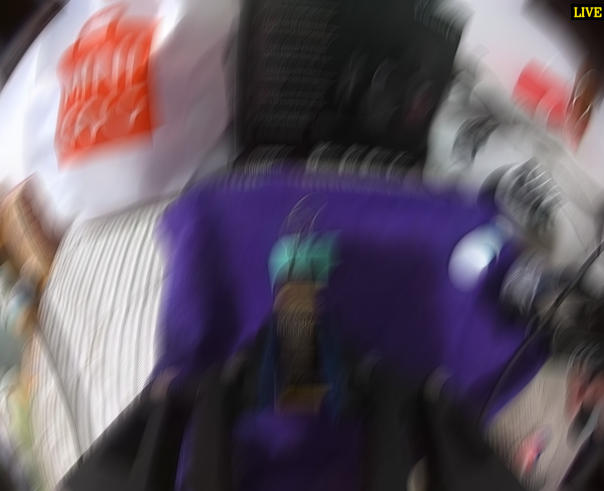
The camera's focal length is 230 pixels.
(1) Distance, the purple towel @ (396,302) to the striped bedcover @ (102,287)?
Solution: The purple towel @ (396,302) and the striped bedcover @ (102,287) sit about 0.242 m from each other.
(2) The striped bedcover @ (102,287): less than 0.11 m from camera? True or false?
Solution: False
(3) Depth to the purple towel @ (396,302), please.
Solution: The purple towel @ (396,302) sits 0.162 m from the camera.
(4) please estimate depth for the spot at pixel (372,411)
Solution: In this image, the depth of the spot at pixel (372,411) is roughly 0.054 m.
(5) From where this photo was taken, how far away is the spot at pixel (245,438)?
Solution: The range from the camera to the spot at pixel (245,438) is 0.103 m.
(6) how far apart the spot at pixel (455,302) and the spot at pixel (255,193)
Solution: Taking depth into account, the spot at pixel (455,302) and the spot at pixel (255,193) are 0.191 m apart.
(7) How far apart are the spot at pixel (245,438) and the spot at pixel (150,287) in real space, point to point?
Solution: From the spot at pixel (245,438) to the spot at pixel (150,287) it is 0.129 m.
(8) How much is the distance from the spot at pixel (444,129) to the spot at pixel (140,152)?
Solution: The estimated distance from the spot at pixel (140,152) to the spot at pixel (444,129) is 0.319 m.
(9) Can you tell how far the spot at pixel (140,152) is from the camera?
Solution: Looking through the camera, the spot at pixel (140,152) is about 0.125 m away.
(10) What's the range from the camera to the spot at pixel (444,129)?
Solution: The spot at pixel (444,129) lies at roughly 0.210 m from the camera.
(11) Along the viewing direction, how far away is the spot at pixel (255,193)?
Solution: The distance between the lens and the spot at pixel (255,193) is 0.170 m.
